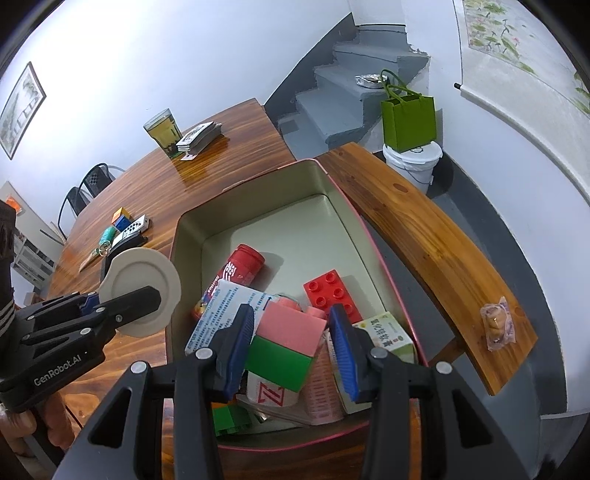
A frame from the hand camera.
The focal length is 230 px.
The point at <148, 166> and the pink-and-green block near <288, 343>: which of them is farther from the lens? Return JSON.
Answer: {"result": "point at <148, 166>"}
Out of the point at <396, 240> and the point at <186, 303>, which is closer in? Return JSON.
Answer: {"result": "point at <186, 303>"}
Tell me how far into the scene the point at <180, 251> sits, measured from the camera. In cm, please. Return JSON.
Answer: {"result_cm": 22.9}
i need the depth for the point at <304, 232>
In cm, please. Return JSON.
Answer: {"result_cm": 25.4}
Judging from the image, how far is the pink-and-green block near <288, 343> from the point at <186, 303>, in cm? Return JSON.
Answer: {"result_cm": 15.1}
Depth estimate for the point at <425, 172>, please. In cm, please. Return JSON.
Answer: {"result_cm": 92.5}
